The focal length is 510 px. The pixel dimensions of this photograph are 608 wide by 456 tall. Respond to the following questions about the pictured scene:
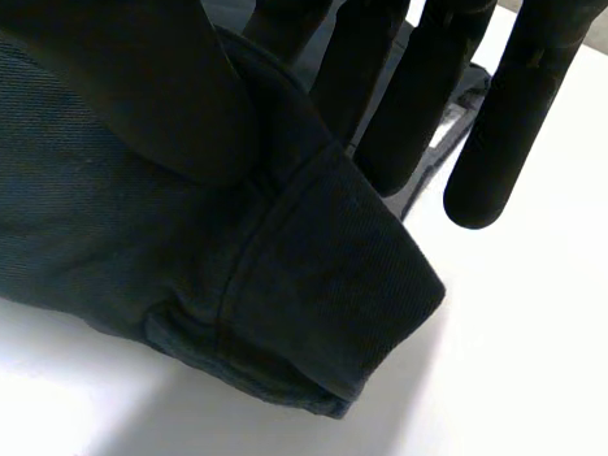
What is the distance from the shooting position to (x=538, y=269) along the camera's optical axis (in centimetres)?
25.1

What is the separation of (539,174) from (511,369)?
0.17 metres

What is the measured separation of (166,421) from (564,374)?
0.519 feet

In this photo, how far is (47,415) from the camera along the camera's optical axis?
15.6cm

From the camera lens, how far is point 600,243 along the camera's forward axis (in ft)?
0.92

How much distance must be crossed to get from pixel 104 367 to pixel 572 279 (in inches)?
8.50

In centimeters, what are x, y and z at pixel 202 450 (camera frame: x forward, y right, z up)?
(16.0, -3.1, -6.8)

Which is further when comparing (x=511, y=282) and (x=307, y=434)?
(x=511, y=282)

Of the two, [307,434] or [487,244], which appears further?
[487,244]

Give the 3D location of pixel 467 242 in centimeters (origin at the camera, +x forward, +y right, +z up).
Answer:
(25.3, 8.1, -0.7)

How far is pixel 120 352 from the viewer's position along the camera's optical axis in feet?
0.58

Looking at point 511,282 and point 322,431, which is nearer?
point 322,431

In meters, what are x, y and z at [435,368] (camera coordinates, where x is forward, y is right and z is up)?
(0.198, 0.051, -0.054)

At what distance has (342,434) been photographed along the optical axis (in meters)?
0.17

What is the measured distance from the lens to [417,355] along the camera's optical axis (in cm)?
20.1

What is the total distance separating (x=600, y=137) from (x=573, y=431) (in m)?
0.29

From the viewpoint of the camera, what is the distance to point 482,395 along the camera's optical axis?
0.634 feet

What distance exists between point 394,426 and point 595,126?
35.0 cm

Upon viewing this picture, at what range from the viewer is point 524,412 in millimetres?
193

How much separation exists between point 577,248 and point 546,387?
9.9 cm

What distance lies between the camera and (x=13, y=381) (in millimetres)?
160
